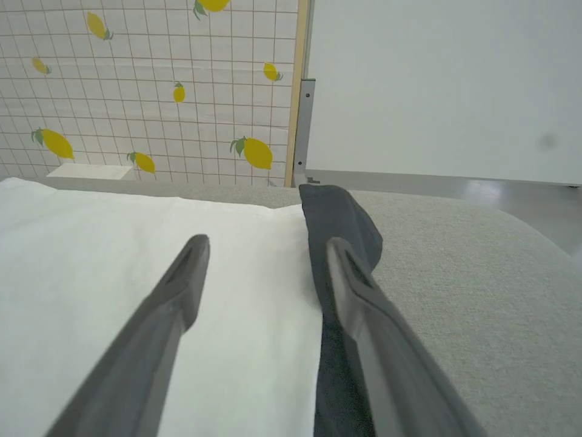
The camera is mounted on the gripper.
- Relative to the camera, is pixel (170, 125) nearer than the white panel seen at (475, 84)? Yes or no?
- yes
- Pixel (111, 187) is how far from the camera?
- Close to 0.344 metres.
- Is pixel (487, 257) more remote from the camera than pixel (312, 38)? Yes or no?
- no
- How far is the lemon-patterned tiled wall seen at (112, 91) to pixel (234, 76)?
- Approximately 0.325 metres.
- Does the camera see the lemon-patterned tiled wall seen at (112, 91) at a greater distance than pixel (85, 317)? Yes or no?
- yes
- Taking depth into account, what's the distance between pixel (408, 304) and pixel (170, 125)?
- 0.761 metres
